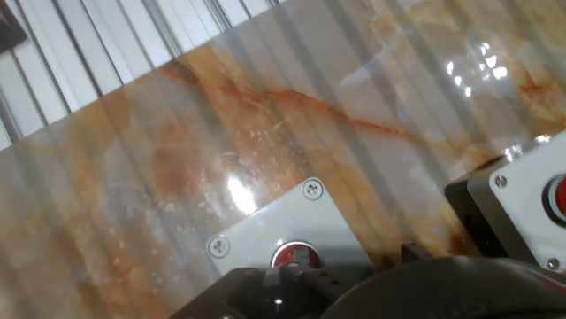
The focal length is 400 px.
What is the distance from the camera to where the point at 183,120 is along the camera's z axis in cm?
31.5

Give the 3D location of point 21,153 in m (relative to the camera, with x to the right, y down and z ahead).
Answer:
(-0.204, -0.006, 0.306)

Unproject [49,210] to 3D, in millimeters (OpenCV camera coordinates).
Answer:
(-179, 37, 300)

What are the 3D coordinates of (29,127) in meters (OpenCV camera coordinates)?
(-0.201, -0.026, 0.311)

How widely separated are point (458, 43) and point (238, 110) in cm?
19.2

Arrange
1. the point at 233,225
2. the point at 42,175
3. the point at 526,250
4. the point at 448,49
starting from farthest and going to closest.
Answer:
the point at 448,49, the point at 42,175, the point at 526,250, the point at 233,225

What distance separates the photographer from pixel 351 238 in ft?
0.729

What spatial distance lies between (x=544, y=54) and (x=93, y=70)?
14.67 inches

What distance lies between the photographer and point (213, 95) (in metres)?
0.320

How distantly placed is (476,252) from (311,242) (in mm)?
162

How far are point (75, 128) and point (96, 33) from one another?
0.266ft

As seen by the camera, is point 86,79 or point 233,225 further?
point 86,79

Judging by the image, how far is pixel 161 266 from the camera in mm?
297

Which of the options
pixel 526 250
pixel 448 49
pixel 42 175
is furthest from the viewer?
pixel 448 49

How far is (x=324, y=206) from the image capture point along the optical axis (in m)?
0.224

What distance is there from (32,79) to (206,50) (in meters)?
0.139

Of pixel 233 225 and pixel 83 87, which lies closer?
pixel 233 225

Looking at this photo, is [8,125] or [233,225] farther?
[8,125]

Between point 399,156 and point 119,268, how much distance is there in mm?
229

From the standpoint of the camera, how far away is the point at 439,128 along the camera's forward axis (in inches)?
12.73

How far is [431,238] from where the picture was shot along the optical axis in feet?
1.011

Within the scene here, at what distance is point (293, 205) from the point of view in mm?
223

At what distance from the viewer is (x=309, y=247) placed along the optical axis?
217 mm
